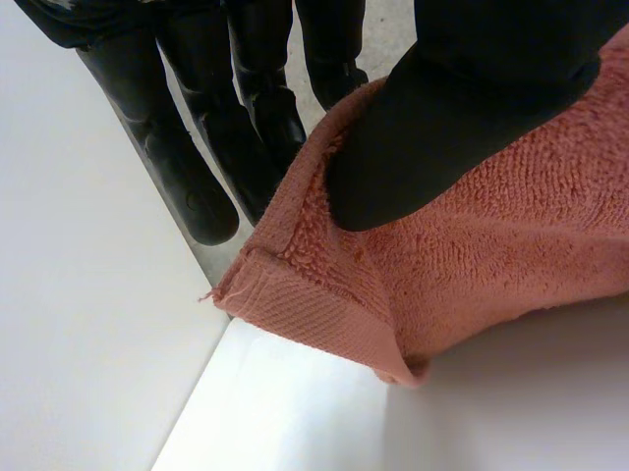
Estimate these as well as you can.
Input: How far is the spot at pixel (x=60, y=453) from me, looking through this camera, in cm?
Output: 28.0 centimetres
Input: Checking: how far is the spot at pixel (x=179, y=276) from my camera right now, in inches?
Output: 22.2 inches
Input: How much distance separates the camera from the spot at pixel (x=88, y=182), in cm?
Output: 46.2 centimetres
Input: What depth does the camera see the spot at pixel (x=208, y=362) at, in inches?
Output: 20.9 inches
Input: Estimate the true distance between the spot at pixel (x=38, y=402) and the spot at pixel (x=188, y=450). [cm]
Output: 13.1 centimetres
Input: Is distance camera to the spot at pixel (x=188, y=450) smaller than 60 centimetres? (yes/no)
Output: yes
